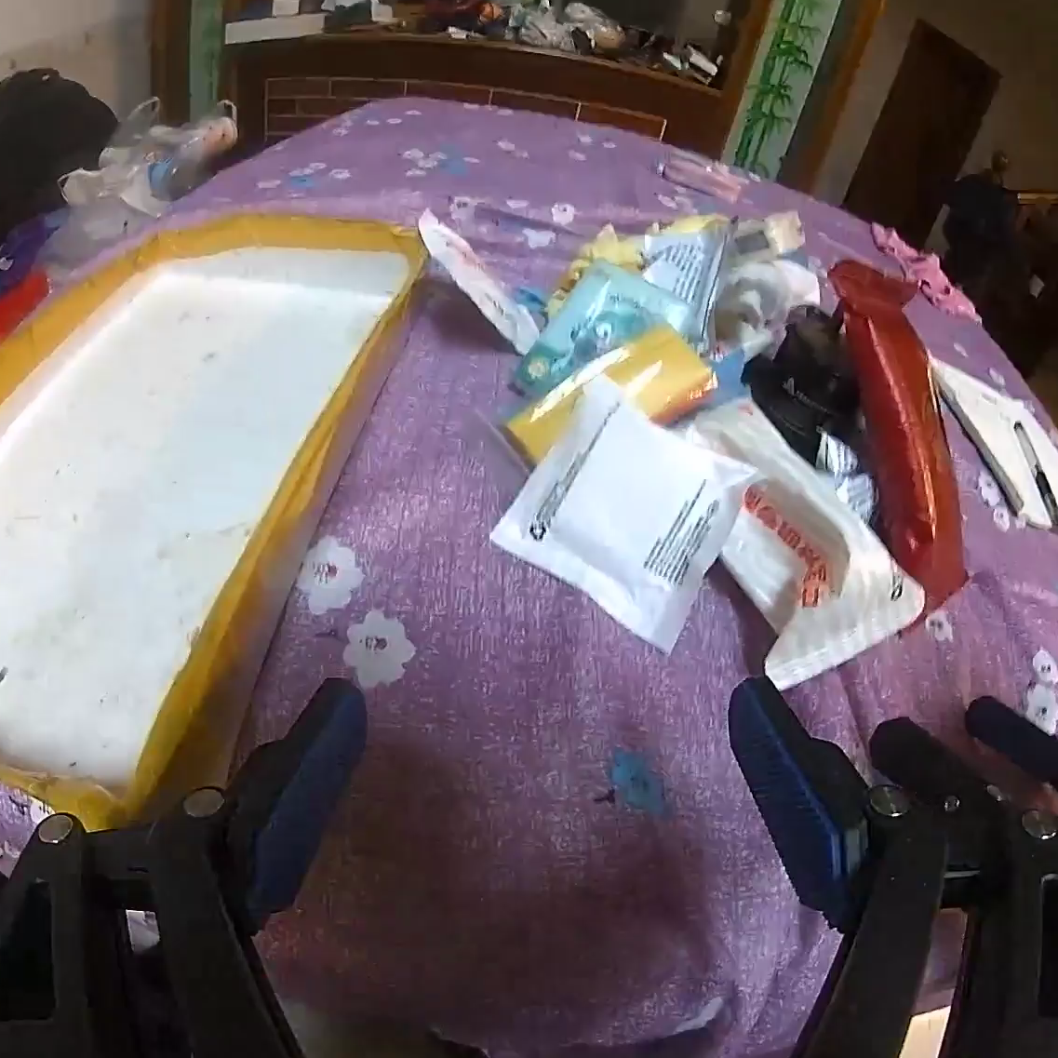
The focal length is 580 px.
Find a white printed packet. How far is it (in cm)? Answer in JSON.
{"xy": [628, 511], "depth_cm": 19.7}
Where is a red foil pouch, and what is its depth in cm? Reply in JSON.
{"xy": [912, 473], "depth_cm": 20.8}
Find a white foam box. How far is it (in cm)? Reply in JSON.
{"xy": [60, 590], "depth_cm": 14.5}
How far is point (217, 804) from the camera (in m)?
0.068
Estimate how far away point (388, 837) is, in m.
0.134
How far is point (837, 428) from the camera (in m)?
0.263
